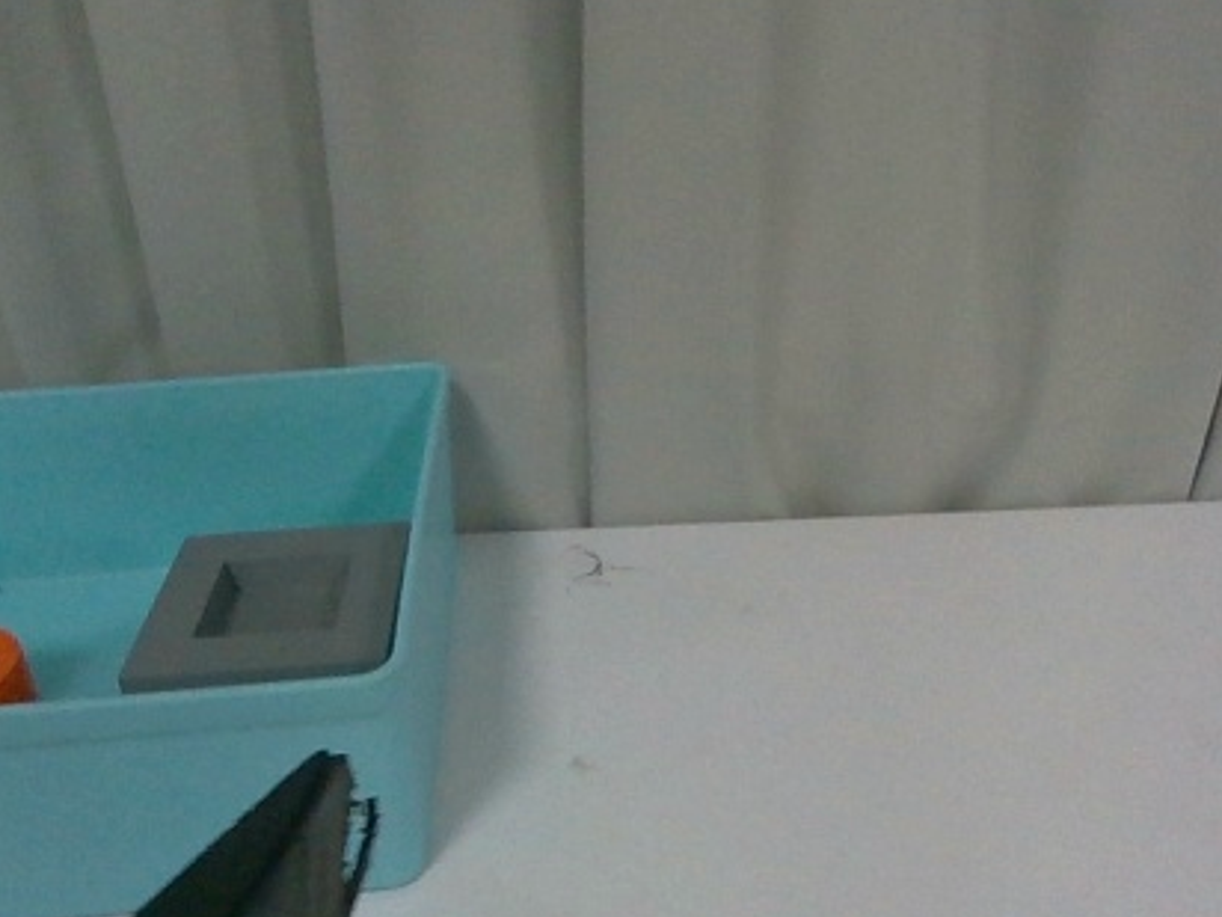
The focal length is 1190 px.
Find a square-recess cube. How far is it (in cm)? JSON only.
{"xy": [286, 603], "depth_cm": 44.7}
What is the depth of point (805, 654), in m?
0.533
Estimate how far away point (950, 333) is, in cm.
57.0
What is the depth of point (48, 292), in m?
0.538
